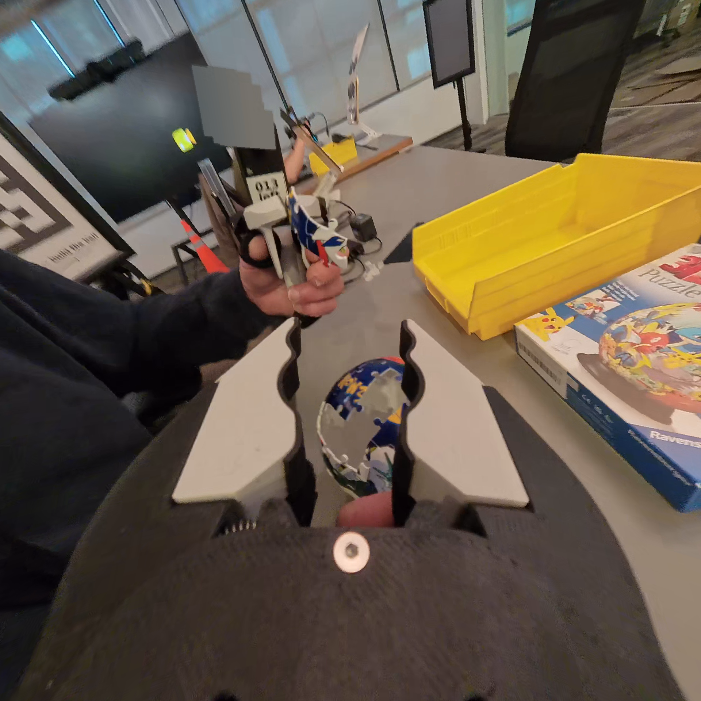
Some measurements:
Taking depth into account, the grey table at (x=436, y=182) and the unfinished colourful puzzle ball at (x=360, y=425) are 40.4 inches apart.
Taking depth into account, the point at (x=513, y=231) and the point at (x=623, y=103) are 149.5 inches apart.
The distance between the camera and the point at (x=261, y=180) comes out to 12.1 inches.
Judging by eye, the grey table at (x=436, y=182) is 38.8 inches from the camera.
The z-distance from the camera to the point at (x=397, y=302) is 21.5 inches.
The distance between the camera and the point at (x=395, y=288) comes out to 23.0 inches.
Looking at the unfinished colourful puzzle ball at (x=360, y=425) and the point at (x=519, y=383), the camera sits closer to the unfinished colourful puzzle ball at (x=360, y=425).
